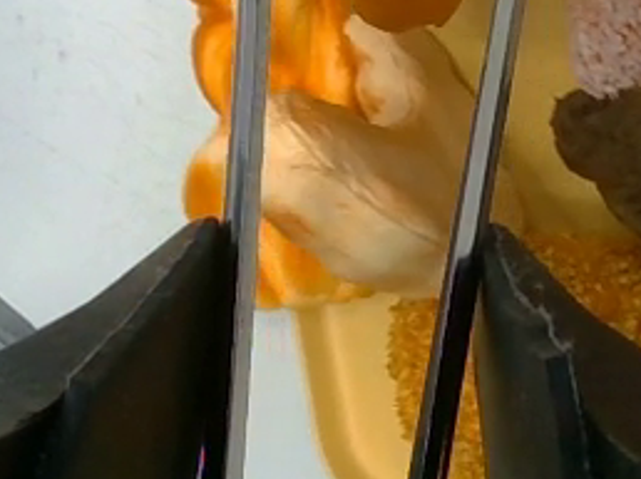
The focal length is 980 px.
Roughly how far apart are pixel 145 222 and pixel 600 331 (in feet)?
1.13

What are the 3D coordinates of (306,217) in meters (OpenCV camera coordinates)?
(-0.003, -0.005, 0.227)

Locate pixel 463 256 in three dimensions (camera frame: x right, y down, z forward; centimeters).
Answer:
(1.9, 0.2, 13.0)

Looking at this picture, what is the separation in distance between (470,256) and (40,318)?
38.9cm

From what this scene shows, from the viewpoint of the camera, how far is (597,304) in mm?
248

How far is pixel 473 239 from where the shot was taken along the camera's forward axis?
135 millimetres

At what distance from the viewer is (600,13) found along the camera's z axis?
22.7 cm

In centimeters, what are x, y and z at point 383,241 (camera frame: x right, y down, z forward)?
(1.5, 0.0, 22.9)

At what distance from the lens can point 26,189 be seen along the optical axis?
477 mm

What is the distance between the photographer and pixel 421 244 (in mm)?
232

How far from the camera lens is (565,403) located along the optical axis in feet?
0.27

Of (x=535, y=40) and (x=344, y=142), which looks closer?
(x=344, y=142)

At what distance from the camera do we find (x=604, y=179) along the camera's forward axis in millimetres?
208

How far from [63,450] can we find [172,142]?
0.34 meters

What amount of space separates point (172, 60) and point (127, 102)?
0.03 m

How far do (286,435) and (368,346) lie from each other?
0.202 ft

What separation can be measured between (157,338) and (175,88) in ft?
1.01

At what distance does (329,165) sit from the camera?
0.22 meters

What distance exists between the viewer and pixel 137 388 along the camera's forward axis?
8.8 cm
